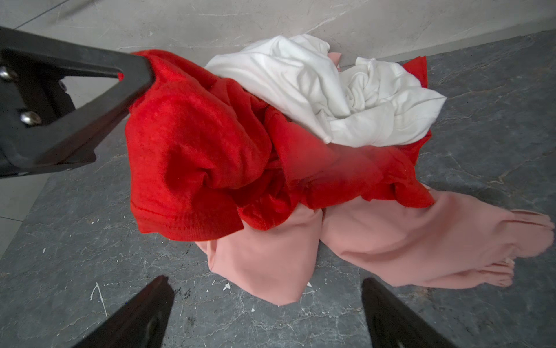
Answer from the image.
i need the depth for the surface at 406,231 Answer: about 8.4 inches
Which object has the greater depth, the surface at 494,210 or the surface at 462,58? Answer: the surface at 462,58
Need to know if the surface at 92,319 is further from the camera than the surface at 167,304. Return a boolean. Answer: true
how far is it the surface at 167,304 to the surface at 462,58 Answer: about 18.5 inches
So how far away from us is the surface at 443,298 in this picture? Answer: about 7.9 inches
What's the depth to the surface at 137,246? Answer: about 13.6 inches
